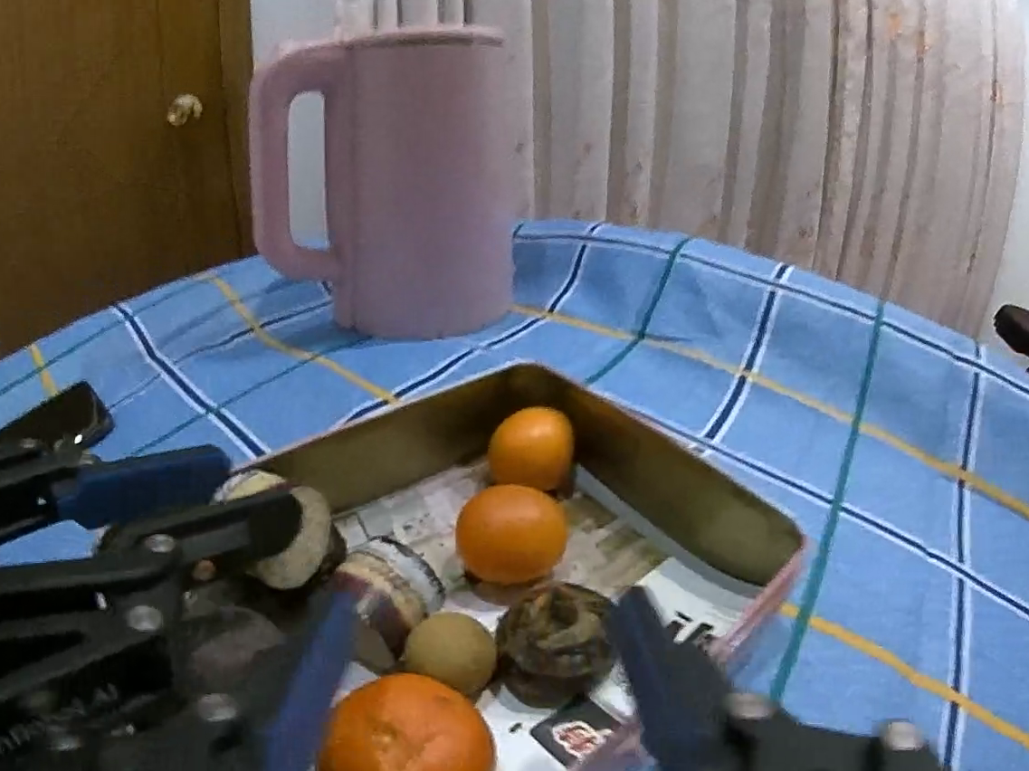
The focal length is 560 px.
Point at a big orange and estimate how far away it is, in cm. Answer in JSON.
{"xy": [405, 758], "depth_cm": 11.4}
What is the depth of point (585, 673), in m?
0.153
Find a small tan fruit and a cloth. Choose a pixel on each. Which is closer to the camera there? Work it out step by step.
Small tan fruit: pixel (451, 654), depth ~ 15.2 cm
Cloth: pixel (903, 473), depth ~ 24.1 cm
Depths: 15.2 < 24.1
Answer: small tan fruit
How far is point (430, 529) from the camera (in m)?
0.224
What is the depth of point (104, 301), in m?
0.844
